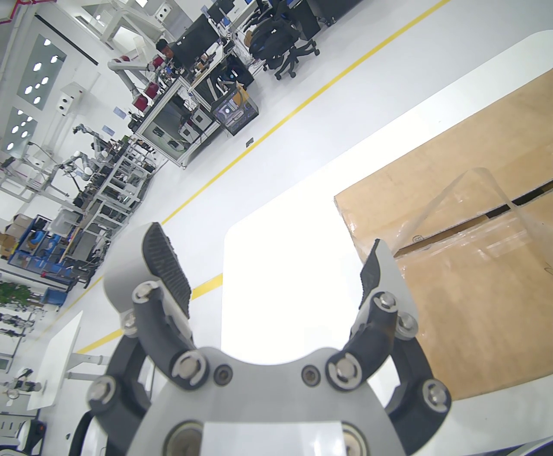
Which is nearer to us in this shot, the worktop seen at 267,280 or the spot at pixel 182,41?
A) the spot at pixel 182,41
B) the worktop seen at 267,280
B)
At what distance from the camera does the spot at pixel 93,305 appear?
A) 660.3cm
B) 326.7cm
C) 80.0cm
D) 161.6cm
B)
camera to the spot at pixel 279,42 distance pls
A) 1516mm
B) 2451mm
B)
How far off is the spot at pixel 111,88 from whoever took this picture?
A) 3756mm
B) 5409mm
B)
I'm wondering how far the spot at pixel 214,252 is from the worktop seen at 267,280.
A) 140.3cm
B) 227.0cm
A)
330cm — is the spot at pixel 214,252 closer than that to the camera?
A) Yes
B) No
A)
